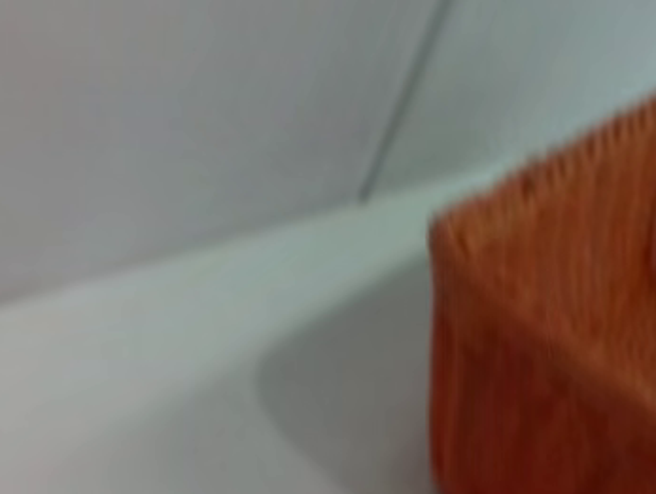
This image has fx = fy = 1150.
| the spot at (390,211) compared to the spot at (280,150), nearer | The spot at (280,150) |
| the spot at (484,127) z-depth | 50.7 cm |
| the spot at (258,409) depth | 38.4 cm |
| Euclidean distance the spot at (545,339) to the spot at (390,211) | 20.2 cm |
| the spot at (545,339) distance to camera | 29.5 cm |
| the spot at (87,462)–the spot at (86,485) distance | 0.9 cm |
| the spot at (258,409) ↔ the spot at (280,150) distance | 9.4 cm |
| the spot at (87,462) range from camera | 33.9 cm |
